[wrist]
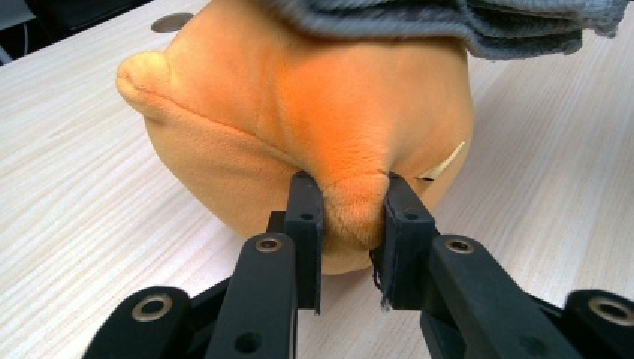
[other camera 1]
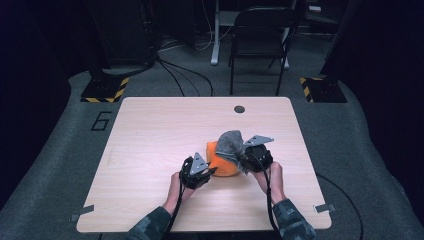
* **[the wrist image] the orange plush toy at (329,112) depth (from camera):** 100 millimetres.
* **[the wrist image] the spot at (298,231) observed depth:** 76 millimetres.
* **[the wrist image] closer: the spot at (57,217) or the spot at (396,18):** The spot at (396,18).
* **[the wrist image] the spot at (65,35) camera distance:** 1013 millimetres.
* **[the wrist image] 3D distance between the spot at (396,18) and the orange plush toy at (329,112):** 38 millimetres.
